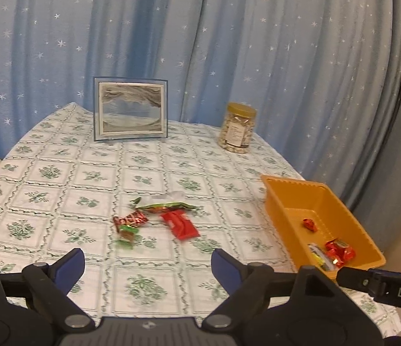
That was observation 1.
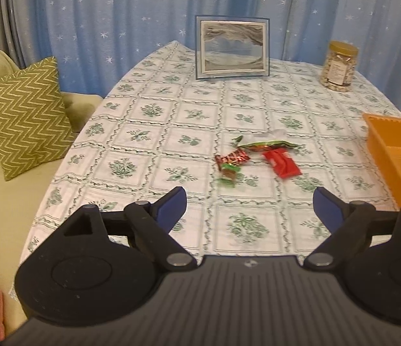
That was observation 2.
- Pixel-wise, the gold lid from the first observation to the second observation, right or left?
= right
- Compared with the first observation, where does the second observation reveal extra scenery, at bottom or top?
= bottom
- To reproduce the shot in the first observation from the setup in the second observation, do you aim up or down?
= up
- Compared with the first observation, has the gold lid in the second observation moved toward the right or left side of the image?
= right
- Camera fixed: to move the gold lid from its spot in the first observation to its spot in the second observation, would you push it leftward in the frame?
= no
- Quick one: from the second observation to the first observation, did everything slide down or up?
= down
